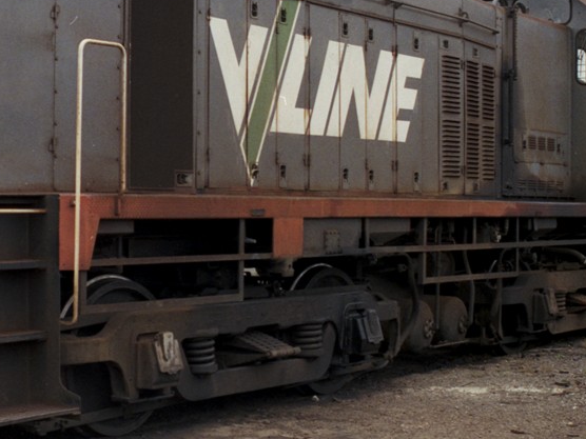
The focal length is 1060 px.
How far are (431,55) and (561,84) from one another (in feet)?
9.41

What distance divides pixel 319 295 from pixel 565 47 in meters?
5.62

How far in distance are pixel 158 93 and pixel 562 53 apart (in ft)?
21.4

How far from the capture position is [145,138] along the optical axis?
6861 mm

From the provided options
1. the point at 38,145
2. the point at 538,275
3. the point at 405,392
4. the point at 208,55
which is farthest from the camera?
the point at 538,275

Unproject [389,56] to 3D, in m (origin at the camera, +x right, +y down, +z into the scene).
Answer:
(0.83, -1.41, 9.23)

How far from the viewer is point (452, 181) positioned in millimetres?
10198

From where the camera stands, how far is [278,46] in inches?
315

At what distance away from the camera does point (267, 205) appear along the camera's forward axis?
7.28m

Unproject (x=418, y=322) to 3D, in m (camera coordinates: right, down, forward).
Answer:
(1.10, 0.90, 9.42)

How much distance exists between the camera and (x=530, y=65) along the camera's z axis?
37.8 feet

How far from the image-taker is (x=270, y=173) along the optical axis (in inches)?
313

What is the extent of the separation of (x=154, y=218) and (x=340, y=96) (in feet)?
8.88

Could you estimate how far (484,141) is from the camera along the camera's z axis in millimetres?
10693

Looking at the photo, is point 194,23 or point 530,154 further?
point 530,154

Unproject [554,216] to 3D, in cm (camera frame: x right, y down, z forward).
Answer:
(268, -3, 1114)

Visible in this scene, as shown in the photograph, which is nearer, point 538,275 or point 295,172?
point 295,172

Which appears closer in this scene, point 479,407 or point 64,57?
point 64,57

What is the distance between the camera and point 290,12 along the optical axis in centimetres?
810

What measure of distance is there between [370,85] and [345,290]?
1.83 metres

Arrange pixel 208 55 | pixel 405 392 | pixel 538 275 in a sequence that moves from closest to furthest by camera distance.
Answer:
pixel 208 55 → pixel 405 392 → pixel 538 275

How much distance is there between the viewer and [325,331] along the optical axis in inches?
317

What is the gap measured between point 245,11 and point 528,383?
4121 mm
